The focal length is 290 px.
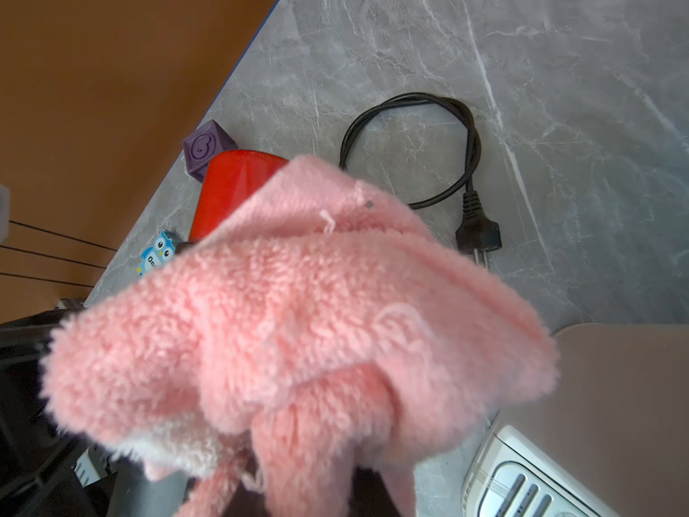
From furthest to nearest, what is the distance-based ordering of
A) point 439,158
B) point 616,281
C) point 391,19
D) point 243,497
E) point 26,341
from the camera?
point 391,19 → point 439,158 → point 616,281 → point 26,341 → point 243,497

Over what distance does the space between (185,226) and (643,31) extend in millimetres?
567

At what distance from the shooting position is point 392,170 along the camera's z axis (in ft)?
1.16

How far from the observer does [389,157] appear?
357 millimetres

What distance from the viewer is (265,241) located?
2.56 inches

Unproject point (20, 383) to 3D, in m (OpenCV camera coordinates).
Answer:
(-0.120, 0.043, 0.094)

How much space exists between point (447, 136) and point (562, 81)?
0.397 ft

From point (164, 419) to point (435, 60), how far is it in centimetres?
43.5

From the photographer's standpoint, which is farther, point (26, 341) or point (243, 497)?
point (26, 341)

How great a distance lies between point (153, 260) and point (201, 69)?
0.30 meters

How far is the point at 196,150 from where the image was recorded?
1.188ft

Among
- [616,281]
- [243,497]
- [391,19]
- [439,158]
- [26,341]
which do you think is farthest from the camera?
[391,19]

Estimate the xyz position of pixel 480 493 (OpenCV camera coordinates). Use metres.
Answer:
(0.108, 0.178, 0.255)

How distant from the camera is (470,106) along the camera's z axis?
0.35 metres

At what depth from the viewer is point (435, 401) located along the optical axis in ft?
0.21

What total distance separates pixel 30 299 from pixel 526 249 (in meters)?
0.67

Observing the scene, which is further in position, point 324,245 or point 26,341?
point 26,341

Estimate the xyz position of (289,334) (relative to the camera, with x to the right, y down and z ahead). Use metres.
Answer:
(-0.011, 0.014, 0.057)

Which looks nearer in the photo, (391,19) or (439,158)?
(439,158)

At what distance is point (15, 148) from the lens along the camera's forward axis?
0.989ft

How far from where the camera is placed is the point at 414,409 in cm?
6.3

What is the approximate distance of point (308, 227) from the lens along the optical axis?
77 mm

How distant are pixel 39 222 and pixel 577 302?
0.64 m
